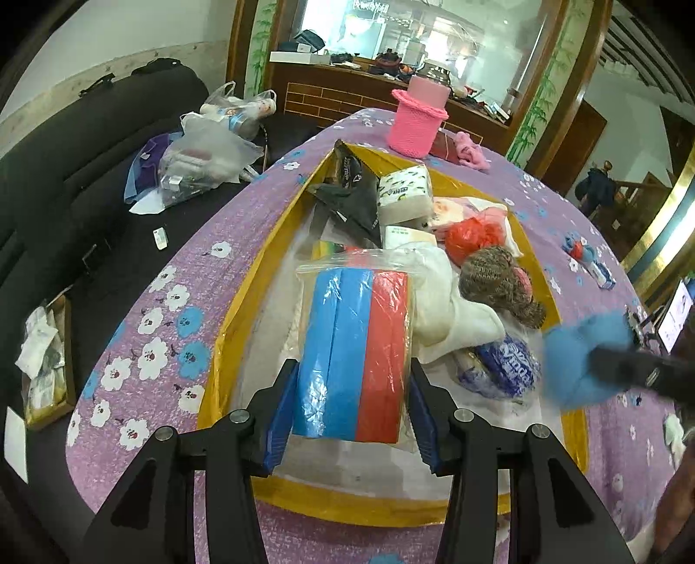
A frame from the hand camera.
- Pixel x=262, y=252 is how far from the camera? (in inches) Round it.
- 6 inches
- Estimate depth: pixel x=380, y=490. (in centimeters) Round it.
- 12 centimeters
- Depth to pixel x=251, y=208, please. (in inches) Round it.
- 9 inches
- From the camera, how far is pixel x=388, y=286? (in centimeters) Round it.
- 13 centimeters
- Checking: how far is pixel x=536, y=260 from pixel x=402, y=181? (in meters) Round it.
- 0.17 meters
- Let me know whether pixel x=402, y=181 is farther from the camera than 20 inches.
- nope
